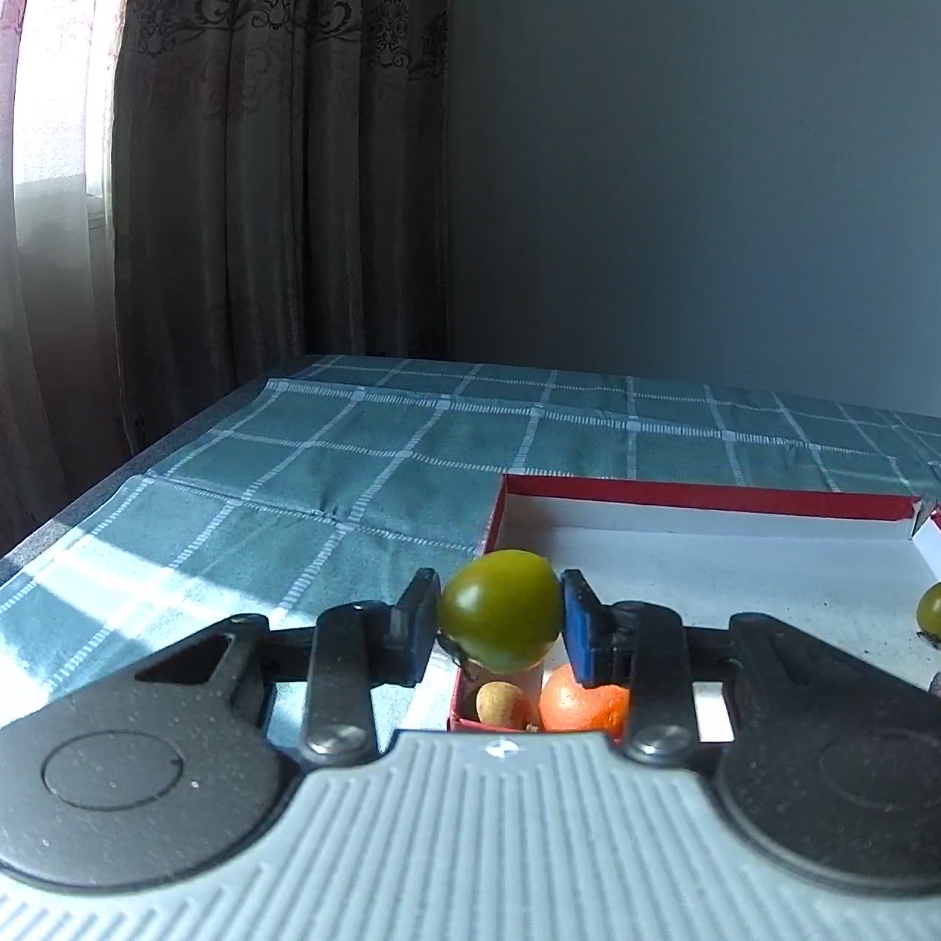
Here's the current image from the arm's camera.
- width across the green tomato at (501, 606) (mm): 28
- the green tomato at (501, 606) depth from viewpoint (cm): 12
